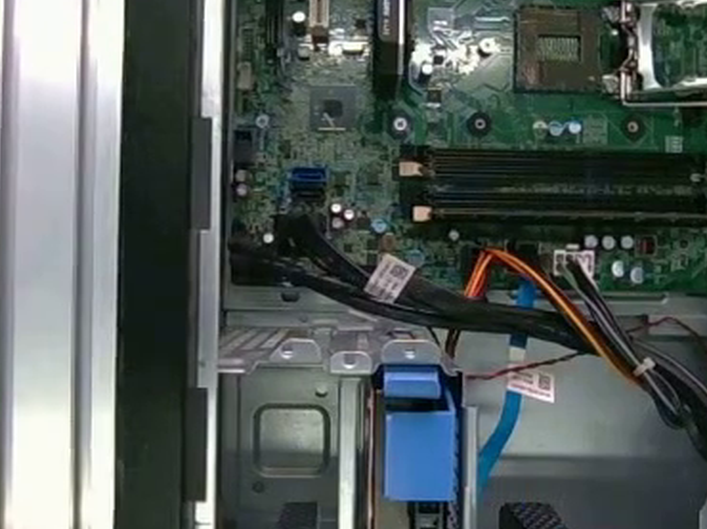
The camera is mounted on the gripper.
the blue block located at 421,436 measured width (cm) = 2
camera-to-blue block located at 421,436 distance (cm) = 23
